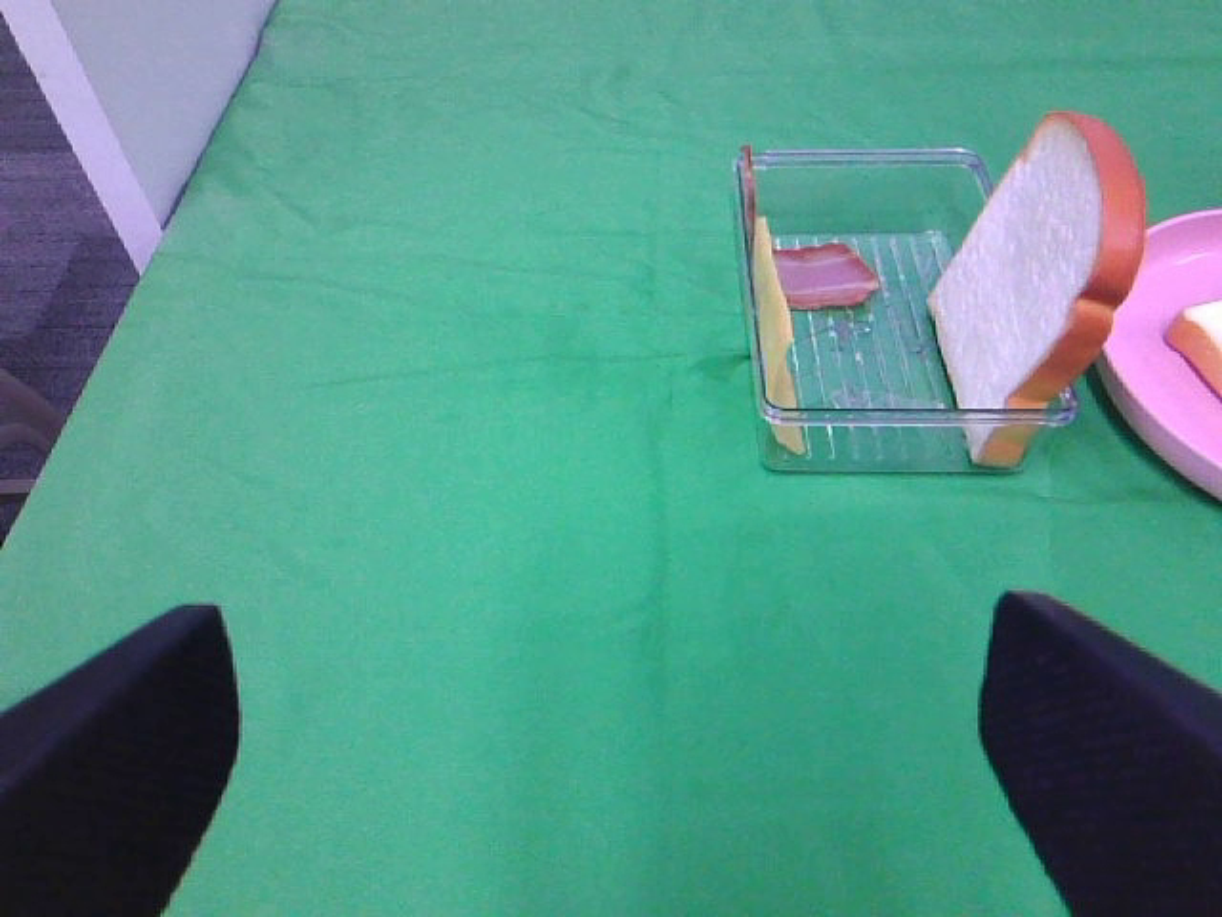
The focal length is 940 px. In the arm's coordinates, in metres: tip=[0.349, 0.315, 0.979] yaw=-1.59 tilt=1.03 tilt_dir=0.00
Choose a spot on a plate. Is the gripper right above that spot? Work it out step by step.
Plate: at (1152, 383)
Spot straight below the gripper: below the picture
Gap right in the picture ≈ 0.263 m
Gap up in the picture ≈ 0.247 m
Picture right, in the arm's axes = (cos(yaw), sin(yaw)) = (cos(-1.59), sin(-1.59)) = (-0.019, -1.000)
Picture up, in the arm's axes = (-sin(yaw), cos(yaw)) = (1.000, -0.019)
Move = gap right × picture right + gap up × picture up = 0.263 × (-0.019, -1.000) + 0.247 × (1.000, -0.019) = (0.242, -0.268) m
Target = tip + move = (0.349, 0.315) + (0.242, -0.268) = (0.591, 0.047) m
Length of the move = √(0.242² + (-0.268)²) = 0.361 m
Lined up (within 0.02 m)? 0.361 ≥ 0.02, so no
